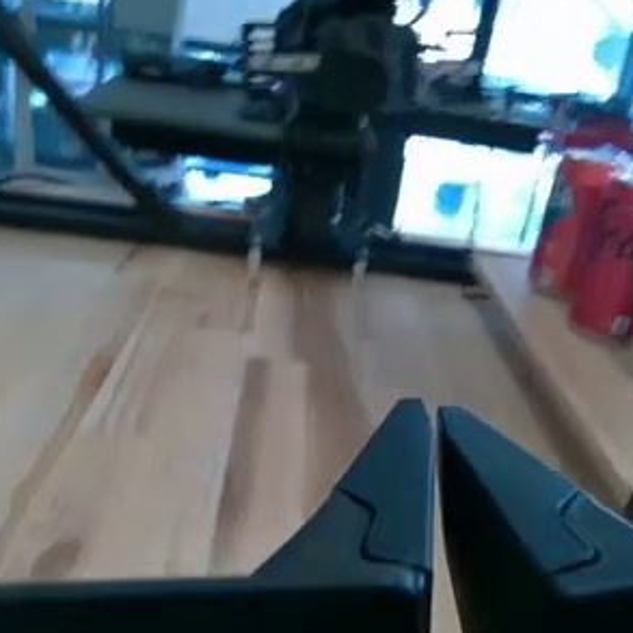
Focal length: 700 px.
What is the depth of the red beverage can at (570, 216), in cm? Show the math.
Physical span ≈ 12.3 cm
Endpoints: (545, 290), (593, 154)
Span in pixels = √((593 − 545)² + (290 − 154)²) = 144 px
Depth = focal length × physical span ÷ span in pixels = 700 × 12.3 ÷ 144 = 59.8 cm
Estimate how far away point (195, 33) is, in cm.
264.4
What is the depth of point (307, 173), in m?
0.706
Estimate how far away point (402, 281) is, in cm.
73.8
